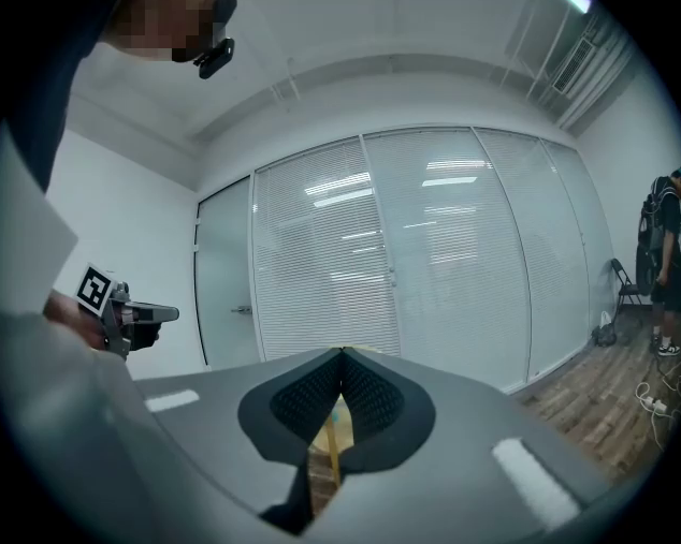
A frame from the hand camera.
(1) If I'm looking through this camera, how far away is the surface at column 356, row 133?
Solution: 1.20 metres
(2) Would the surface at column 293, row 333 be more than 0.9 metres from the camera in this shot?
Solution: Yes
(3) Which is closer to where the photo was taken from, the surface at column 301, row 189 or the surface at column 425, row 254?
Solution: The surface at column 425, row 254
